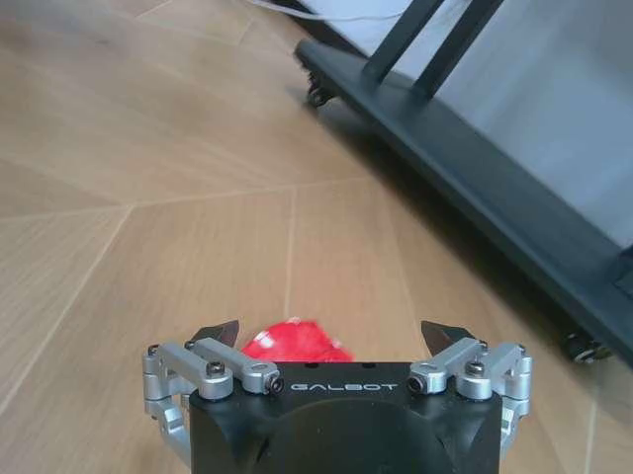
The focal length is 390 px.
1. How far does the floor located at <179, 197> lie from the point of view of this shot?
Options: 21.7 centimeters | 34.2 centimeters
34.2 centimeters
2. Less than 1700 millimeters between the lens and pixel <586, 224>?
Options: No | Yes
Yes
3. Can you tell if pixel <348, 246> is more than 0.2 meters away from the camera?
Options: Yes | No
Yes
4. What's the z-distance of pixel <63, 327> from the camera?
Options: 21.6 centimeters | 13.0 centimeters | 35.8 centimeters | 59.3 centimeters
21.6 centimeters
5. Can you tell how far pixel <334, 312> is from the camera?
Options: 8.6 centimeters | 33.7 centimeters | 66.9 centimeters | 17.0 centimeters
33.7 centimeters
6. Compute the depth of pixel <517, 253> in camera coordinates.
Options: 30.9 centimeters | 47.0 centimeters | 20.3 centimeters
47.0 centimeters
